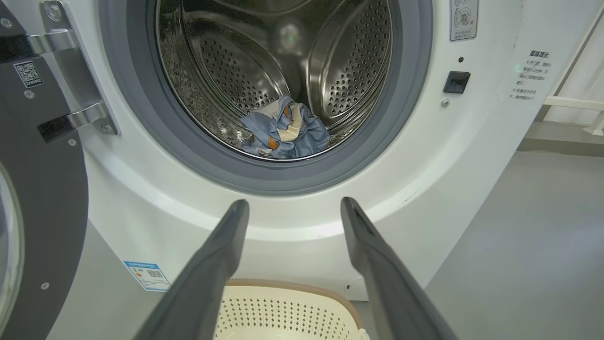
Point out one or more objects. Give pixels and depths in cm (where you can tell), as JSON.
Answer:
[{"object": "steel hinge", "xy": [71, 71], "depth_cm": 22.2}, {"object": "pictogram sticker", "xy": [461, 19], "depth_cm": 20.7}, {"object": "clothes", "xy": [285, 129], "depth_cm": 39.9}, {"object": "blue energy sticker", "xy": [147, 275], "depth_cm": 43.2}, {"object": "washing machine door", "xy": [42, 203]}, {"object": "small QR-code sticker", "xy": [27, 74]}]

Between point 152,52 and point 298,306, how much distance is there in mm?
451

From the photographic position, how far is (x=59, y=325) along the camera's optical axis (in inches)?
16.95

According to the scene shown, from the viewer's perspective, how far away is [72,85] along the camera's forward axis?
22.7cm

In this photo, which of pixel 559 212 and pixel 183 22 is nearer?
pixel 183 22

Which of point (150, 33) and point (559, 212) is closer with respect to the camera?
point (150, 33)

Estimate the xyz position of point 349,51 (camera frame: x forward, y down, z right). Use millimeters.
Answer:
(553, -274, 114)

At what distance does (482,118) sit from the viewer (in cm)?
24.7

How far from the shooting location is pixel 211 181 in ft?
1.056

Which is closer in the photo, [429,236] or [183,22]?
[429,236]

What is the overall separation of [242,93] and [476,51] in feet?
1.763

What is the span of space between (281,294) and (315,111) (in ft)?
1.458

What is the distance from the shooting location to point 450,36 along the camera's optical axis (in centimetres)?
21.6

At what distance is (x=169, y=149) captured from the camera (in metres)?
0.291

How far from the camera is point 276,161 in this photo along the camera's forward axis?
382 mm

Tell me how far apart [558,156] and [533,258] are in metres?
0.782

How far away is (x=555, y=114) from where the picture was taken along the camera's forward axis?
1258mm

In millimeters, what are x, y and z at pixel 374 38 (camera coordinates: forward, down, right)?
(535, -298, 168)
